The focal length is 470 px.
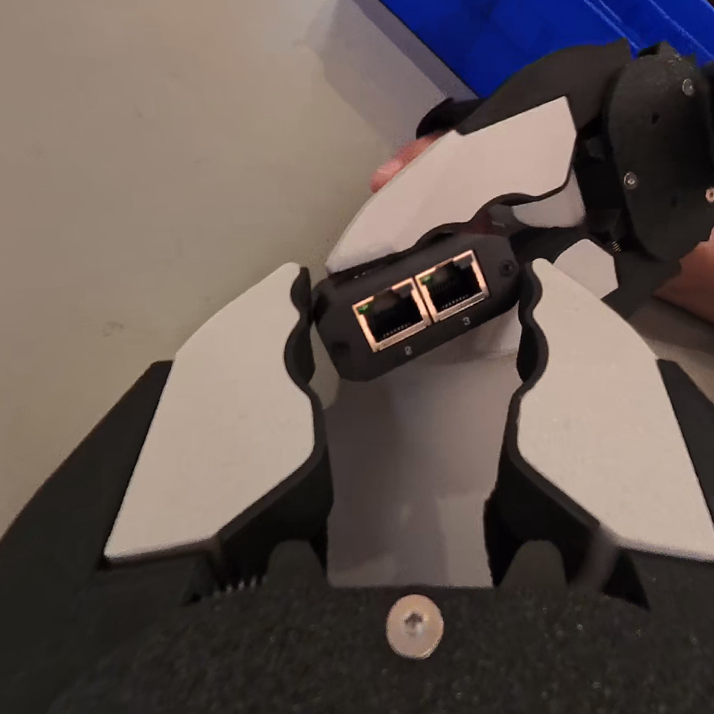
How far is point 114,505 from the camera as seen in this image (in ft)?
0.240

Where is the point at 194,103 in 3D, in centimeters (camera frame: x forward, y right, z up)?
(25.4, -8.6, 14.0)

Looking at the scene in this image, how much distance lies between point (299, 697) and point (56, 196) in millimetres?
226

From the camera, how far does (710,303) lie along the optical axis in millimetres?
283

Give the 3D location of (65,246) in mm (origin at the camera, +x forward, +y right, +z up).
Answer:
(205, -115, 48)

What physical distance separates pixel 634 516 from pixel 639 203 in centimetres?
12.7

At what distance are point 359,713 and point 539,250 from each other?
136 mm

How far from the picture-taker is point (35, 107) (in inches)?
8.88

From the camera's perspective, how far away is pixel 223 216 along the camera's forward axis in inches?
9.13

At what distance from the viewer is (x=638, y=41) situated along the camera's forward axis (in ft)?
1.244

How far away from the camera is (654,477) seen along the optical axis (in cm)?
6.6

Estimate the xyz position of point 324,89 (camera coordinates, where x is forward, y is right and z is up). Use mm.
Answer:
(289, -19, 175)

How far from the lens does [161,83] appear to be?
0.252 metres

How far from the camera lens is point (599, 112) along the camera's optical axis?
0.450ft

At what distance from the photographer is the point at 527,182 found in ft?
0.446
